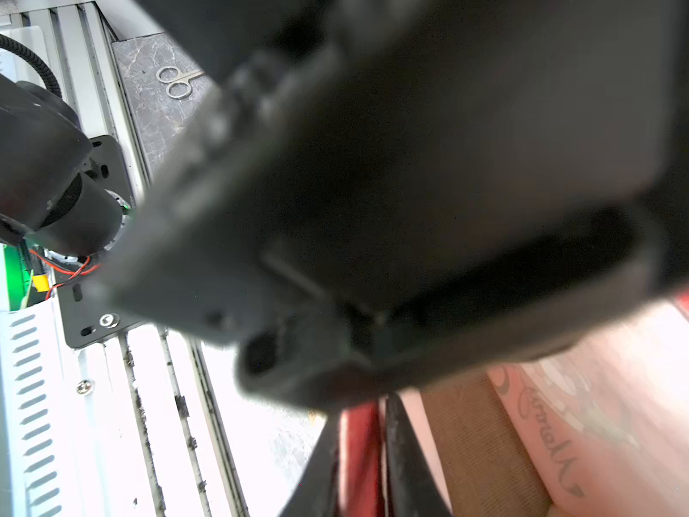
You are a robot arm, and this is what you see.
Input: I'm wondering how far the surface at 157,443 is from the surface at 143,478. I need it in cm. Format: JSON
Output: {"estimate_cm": 2.2}
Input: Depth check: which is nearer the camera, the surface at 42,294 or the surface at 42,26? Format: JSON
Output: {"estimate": "surface at 42,294"}
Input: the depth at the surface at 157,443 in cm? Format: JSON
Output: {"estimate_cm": 24.8}
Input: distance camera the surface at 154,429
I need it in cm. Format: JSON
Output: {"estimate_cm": 25.1}
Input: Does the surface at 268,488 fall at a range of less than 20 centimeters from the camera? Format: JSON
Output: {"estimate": false}
